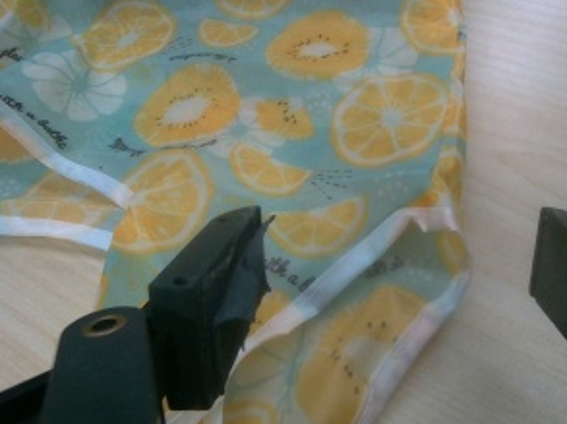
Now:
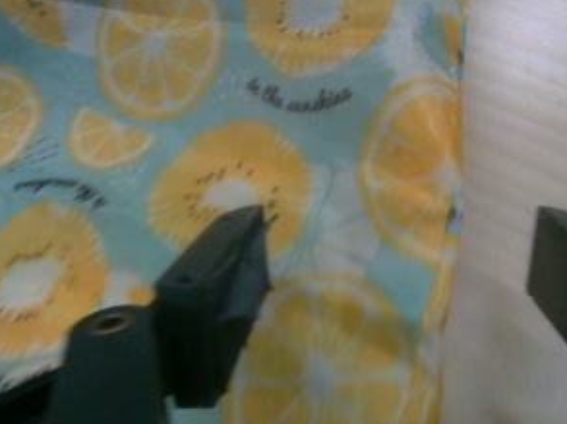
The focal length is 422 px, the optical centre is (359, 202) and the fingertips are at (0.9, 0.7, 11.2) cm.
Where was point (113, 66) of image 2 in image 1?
out of view
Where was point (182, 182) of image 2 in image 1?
[285, 46]
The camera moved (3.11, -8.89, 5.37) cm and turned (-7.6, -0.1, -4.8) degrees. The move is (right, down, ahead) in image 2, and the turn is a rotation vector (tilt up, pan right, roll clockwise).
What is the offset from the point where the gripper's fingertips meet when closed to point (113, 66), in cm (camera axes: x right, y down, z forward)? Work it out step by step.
Match in image 1: out of view, so can't triangulate
Depth by eye ≈ 16.4 cm
Right of the camera = (x − centre x) × depth ÷ focal length = (113 − 359) × 16.4 ÷ 422 = -9.6 cm
Down from the camera = (y − centre y) × depth ÷ focal length = (66 − 202) × 16.4 ÷ 422 = -5.3 cm
Offset = (right, down, depth) − fingertips = (-9.6, -5.3, 16.4) − (0.9, 0.7, 11.2) = (-10.5, -6.0, 5.2) cm
Would the fingertips close on that exact spot? no
